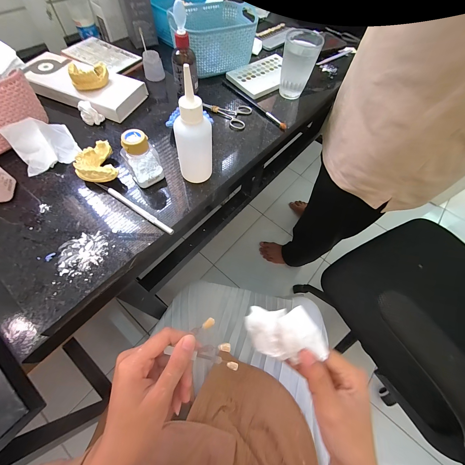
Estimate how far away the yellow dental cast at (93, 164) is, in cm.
32.3
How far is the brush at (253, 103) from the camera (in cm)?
43.3
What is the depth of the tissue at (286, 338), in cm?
23.7
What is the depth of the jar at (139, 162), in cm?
30.6
